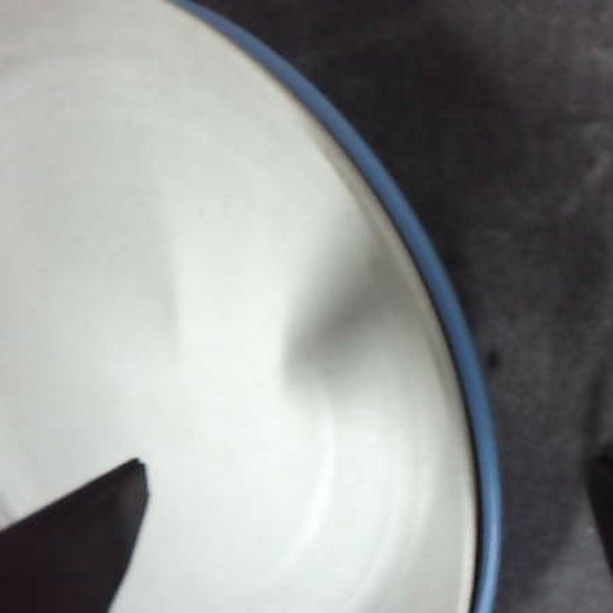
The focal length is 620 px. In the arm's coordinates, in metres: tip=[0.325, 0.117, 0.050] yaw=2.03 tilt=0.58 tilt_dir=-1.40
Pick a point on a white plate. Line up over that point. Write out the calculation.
White plate: pixel (168, 281)
Going straight down, the gripper lands at: (404, 452)
Gap right in the picture ≈ -0.064 m
Gap up in the picture ≈ 0.033 m
Picture right, in the arm's axes = (cos(yaw), sin(yaw)) = (cos(2.03), sin(2.03)) = (-0.443, 0.896)
Picture up, in the arm's axes = (-sin(yaw), cos(yaw)) = (-0.896, -0.443)
Move = gap right · picture right + gap up · picture up = -0.064 · (-0.443, 0.896) + 0.033 · (-0.896, -0.443) = (-0.001, -0.072) m
Goal = tip + move = (0.325, 0.117) + (-0.001, -0.072) = (0.324, 0.045) m
Distance to move = √((-0.001)² + (-0.072)²) = 0.072 m
Lined up before moving (within 0.02 m)? 0.072 ≥ 0.02, so no
